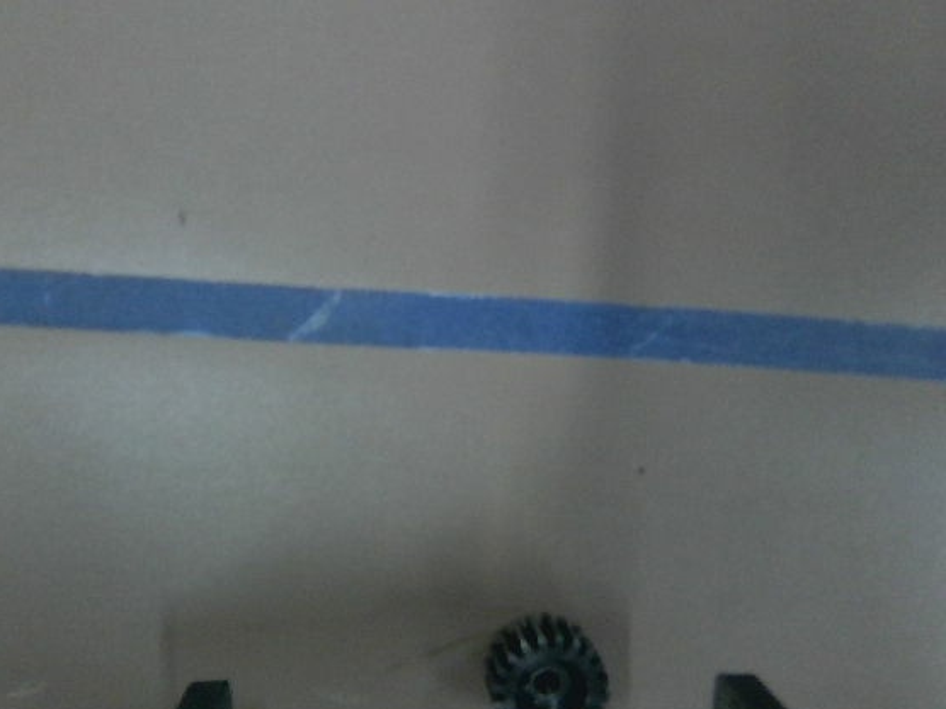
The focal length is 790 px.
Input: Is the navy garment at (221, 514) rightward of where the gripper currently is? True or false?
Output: I can't tell, because I don't see any navy garment.
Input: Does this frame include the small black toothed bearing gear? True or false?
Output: True
